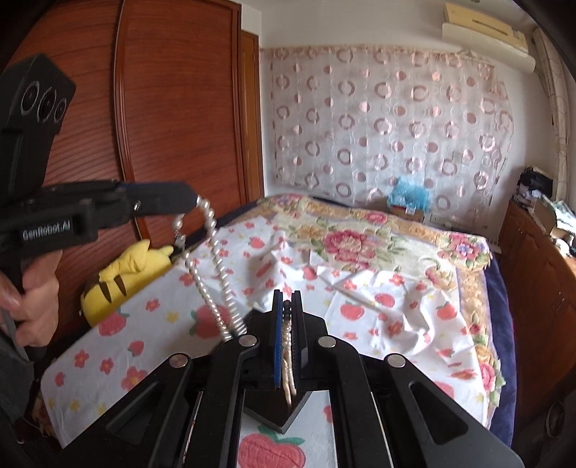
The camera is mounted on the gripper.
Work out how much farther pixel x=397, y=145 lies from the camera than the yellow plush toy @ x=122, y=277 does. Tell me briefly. Pixel x=397, y=145 sits 1.008 m further back.
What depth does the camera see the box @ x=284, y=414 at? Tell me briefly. I'd estimate 0.179 m.
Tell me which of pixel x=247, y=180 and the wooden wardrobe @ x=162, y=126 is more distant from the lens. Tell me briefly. I'd go with pixel x=247, y=180.
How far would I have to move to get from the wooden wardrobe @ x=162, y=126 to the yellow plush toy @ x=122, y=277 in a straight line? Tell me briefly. approx 0.650 m
